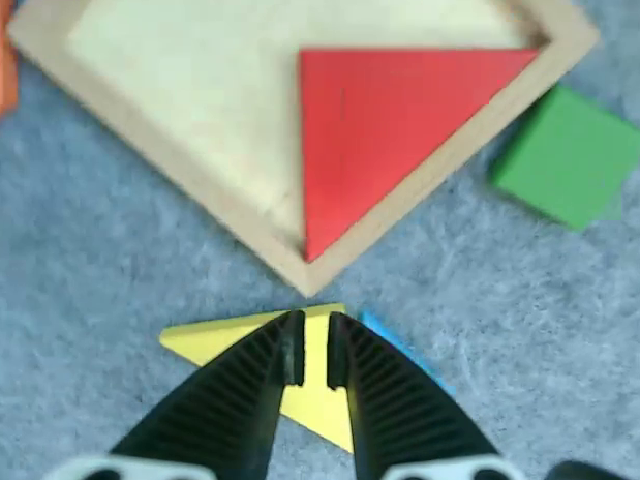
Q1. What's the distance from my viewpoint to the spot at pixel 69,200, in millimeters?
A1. It's roughly 163 mm from the lens.

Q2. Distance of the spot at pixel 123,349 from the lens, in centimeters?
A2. Close to 18.3 cm.

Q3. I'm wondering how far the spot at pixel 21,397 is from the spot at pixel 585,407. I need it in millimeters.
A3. Looks like 227 mm.

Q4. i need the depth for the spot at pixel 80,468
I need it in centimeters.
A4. Estimated at 7.2 cm.

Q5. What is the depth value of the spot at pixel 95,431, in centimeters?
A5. 19.6 cm from the camera.

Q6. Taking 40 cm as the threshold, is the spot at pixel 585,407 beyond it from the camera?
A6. no

